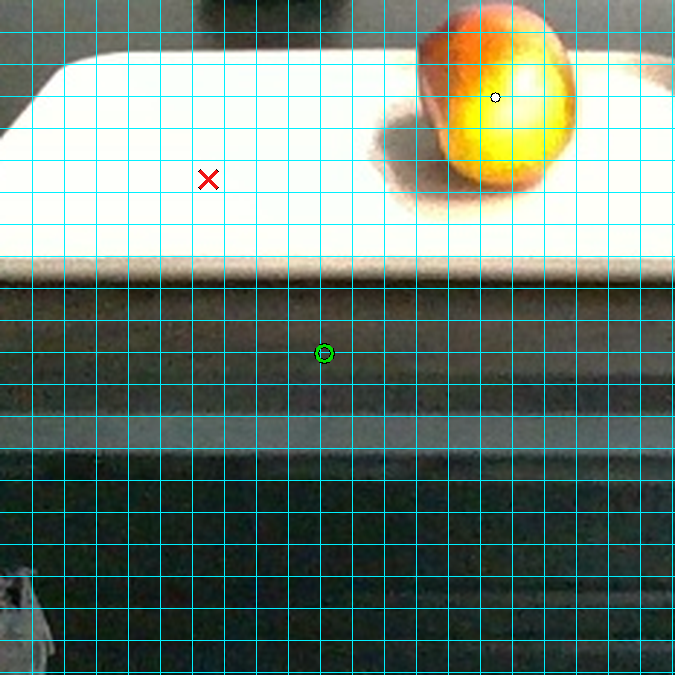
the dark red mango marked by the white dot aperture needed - 0.059 m
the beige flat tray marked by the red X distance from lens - 0.479 m
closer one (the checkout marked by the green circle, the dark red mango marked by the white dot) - the checkout
